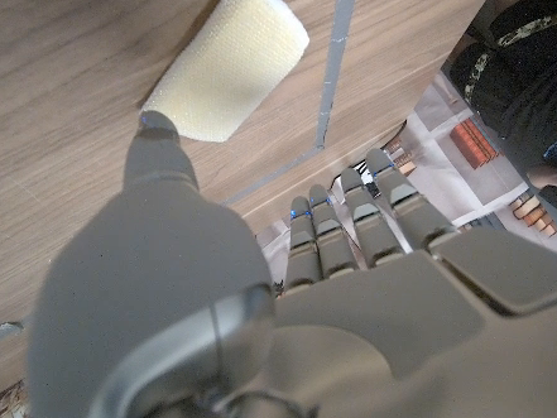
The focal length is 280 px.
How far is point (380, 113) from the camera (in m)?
0.45
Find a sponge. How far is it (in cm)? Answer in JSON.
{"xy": [241, 54], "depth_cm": 17.7}
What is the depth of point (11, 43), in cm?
12.1
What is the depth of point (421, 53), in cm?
35.0
